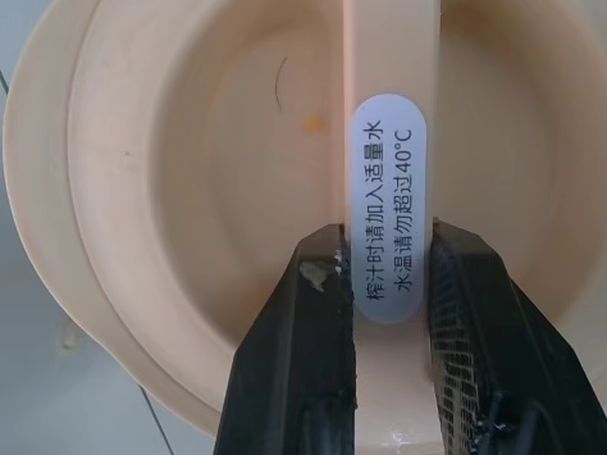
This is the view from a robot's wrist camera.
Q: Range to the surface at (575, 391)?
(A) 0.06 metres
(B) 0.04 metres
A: (A) 0.06 metres
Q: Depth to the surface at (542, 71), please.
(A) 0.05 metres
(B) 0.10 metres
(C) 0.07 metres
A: (B) 0.10 metres
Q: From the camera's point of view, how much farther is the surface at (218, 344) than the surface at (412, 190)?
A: 0.02 metres
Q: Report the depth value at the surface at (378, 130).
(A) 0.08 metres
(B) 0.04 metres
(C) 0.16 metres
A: (A) 0.08 metres
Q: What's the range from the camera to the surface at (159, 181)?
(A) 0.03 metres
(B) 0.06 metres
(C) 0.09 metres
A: (C) 0.09 metres
